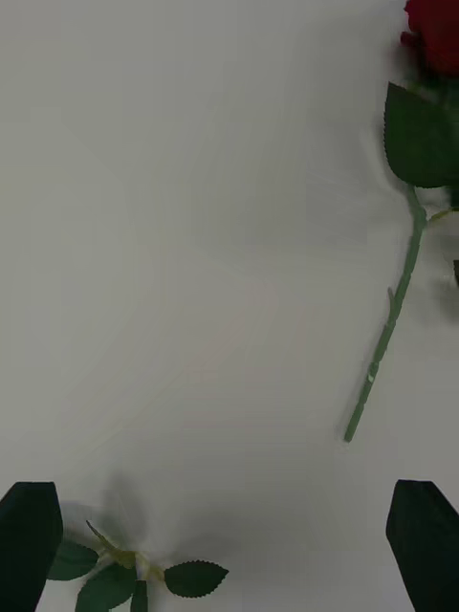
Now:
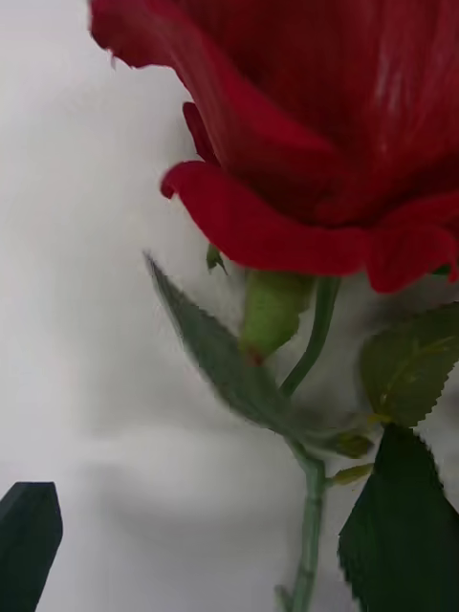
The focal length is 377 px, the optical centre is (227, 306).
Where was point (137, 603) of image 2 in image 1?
[317, 289]
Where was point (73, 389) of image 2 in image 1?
[315, 158]
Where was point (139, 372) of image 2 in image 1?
[348, 155]
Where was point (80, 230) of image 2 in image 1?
[338, 80]
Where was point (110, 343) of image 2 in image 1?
[339, 138]
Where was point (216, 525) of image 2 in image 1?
[366, 246]
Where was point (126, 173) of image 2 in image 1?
[364, 58]
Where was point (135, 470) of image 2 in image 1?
[334, 208]
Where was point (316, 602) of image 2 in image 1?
[404, 299]
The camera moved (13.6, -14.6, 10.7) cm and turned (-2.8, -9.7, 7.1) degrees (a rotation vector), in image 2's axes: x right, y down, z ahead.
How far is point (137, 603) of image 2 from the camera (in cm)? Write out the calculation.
Match in image 1: (317, 289)
Lens distortion: too large to triangulate
Depth by eye ≈ 13.9 cm
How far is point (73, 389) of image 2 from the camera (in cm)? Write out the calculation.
Match in image 1: (315, 158)
Lens distortion: small
Without the rotation = (315, 158) rotated by (2.8, 9.7, -7.1) degrees = (366, 113)
Disparity in x = 366 − 73 = 293 px
Pixels from centre = 366 − 227 = 139 px
Depth = (focal length × move right − pixels from centre × move ahead) ÷ disparity = (377 × 13.6 − 139 × 10.7) ÷ 293 = (5127.2 − 1487.3) ÷ 293 = 3639.9 ÷ 293 = 12.4 cm
